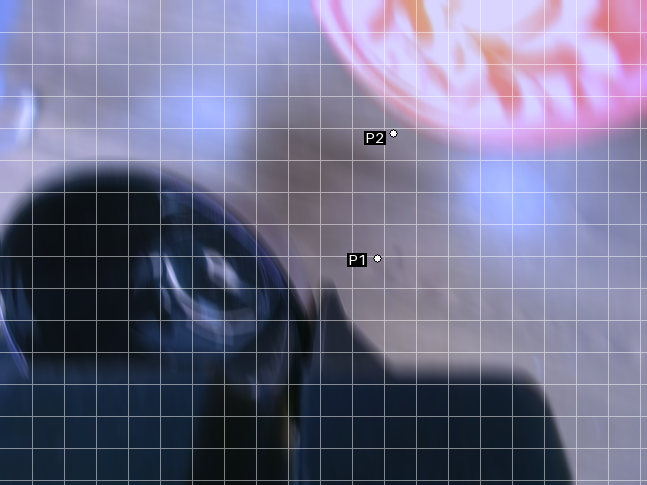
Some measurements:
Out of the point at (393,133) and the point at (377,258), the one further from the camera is the point at (377,258).
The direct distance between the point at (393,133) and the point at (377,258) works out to 2.8 inches.
